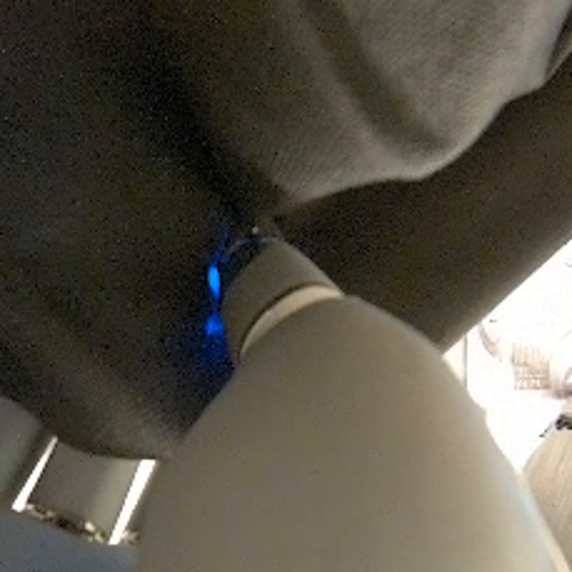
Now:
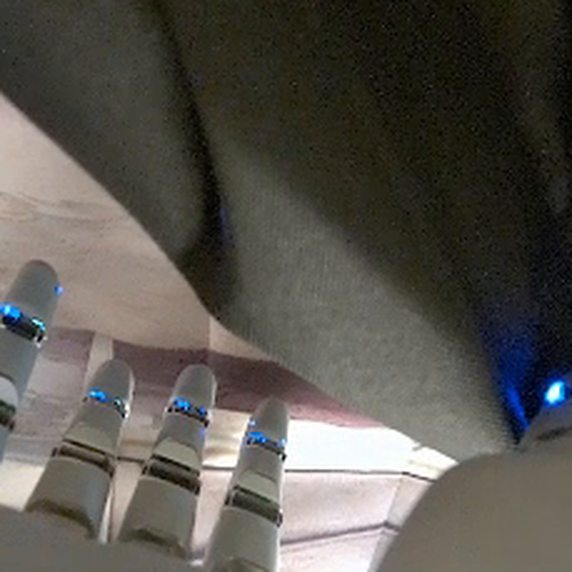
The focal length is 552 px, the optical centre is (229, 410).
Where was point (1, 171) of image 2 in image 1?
out of view
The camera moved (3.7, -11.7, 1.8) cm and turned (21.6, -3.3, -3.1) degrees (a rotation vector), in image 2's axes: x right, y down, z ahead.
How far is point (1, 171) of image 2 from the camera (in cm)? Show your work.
Match in image 1: out of view, so can't triangulate
Estimated depth ≈ 32.3 cm
